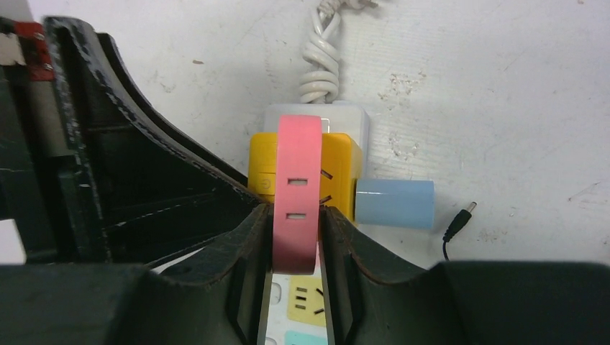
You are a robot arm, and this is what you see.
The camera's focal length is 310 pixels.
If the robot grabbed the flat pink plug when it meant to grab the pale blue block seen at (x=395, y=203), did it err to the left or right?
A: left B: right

A

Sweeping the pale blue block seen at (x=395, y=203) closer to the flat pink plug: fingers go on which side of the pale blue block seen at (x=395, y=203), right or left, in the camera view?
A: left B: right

B

